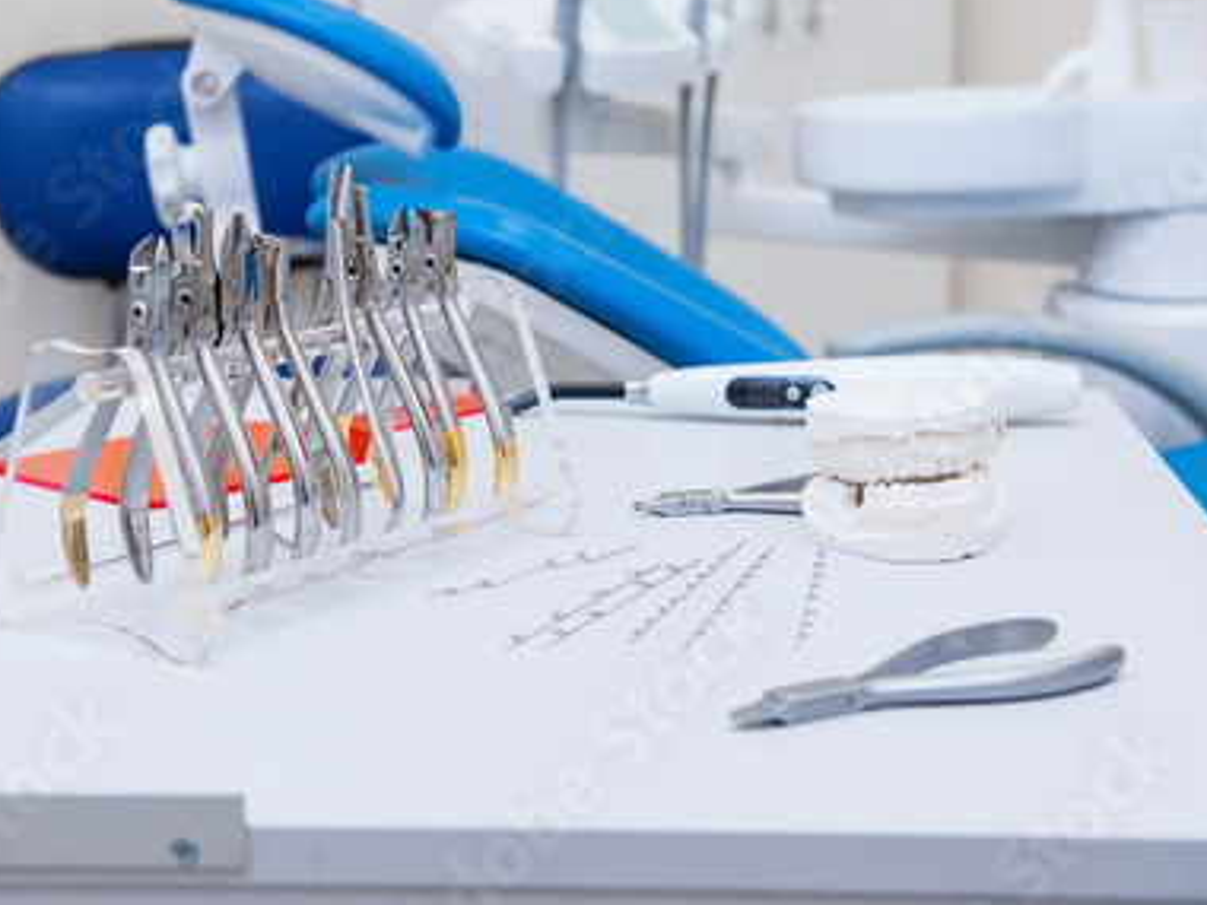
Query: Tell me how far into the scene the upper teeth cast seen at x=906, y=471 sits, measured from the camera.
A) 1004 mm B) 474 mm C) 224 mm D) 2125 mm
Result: A
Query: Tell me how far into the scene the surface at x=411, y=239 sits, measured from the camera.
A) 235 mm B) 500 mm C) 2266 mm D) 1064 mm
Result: D
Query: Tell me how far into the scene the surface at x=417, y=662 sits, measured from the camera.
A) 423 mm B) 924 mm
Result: B
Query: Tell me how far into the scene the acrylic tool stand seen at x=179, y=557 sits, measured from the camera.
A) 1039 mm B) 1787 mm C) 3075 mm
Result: A
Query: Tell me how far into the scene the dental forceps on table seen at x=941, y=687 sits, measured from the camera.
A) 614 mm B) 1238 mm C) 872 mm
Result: C
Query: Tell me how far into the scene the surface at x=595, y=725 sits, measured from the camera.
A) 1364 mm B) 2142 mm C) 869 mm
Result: C
